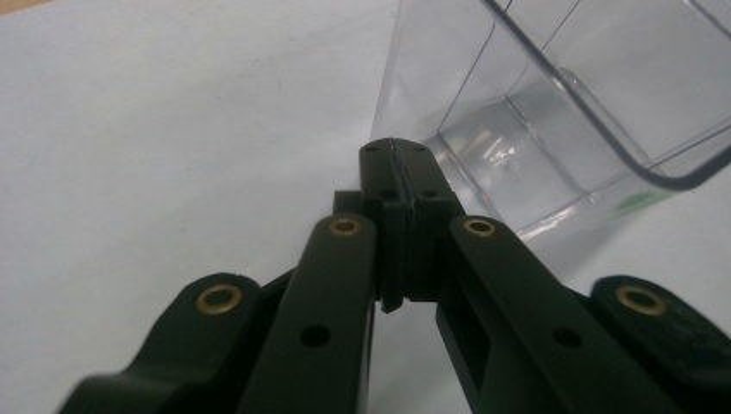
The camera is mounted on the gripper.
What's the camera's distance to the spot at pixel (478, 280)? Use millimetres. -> 68 mm.
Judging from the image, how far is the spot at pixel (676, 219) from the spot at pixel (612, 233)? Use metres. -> 0.034 m.
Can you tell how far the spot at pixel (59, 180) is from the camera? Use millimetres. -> 139 mm.
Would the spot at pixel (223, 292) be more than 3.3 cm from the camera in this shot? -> Yep.
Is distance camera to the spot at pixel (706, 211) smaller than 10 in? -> Yep.
